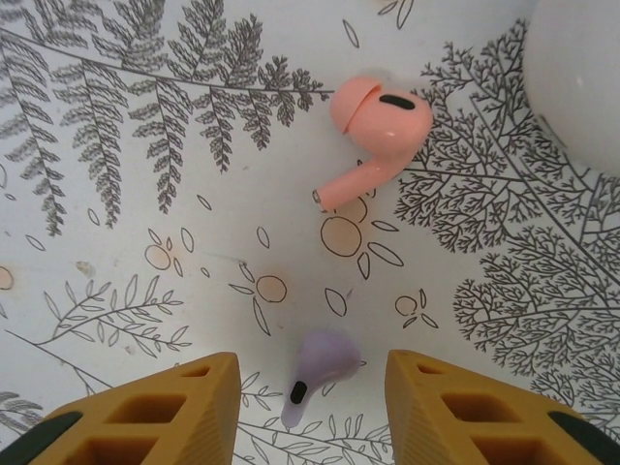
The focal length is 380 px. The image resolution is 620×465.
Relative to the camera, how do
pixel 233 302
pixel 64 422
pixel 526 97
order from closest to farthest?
1. pixel 64 422
2. pixel 526 97
3. pixel 233 302

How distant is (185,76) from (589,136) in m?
0.089

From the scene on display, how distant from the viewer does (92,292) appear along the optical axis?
11.5 centimetres

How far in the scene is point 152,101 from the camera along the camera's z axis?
3.88 inches

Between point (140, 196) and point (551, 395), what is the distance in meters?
0.121

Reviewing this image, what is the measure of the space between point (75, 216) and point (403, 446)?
0.106m

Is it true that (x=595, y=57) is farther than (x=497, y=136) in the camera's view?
No

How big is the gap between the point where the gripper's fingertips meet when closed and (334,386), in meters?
0.018

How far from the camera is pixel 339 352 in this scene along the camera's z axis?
0.342 feet

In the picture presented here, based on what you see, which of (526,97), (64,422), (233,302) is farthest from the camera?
(233,302)

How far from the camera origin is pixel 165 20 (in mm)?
94

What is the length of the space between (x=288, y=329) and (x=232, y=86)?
0.215 feet

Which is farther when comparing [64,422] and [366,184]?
[366,184]

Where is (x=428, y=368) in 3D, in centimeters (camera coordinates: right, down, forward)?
(2.5, 2.9, 8.2)

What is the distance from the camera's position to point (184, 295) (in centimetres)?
11.0

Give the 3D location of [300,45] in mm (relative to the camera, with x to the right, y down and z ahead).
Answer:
(-2, -44, 89)

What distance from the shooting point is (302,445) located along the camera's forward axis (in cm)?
11.4

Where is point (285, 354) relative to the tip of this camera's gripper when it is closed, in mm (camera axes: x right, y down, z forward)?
(-8, 0, 14)

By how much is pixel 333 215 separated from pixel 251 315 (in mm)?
37

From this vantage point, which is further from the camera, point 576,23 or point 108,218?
point 108,218

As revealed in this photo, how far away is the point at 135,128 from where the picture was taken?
0.101 meters

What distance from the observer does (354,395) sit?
107mm

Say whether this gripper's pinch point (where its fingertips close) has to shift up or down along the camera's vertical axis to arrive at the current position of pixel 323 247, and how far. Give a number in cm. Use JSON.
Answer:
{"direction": "up", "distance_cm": 3.0}

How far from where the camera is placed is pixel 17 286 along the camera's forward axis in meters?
0.120

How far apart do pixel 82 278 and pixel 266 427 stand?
0.072 m

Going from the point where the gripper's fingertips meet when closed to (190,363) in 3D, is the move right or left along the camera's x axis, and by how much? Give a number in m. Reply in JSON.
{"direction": "left", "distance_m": 0.027}

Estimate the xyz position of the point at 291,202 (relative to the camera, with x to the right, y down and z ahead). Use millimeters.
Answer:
(-5, -7, 98)
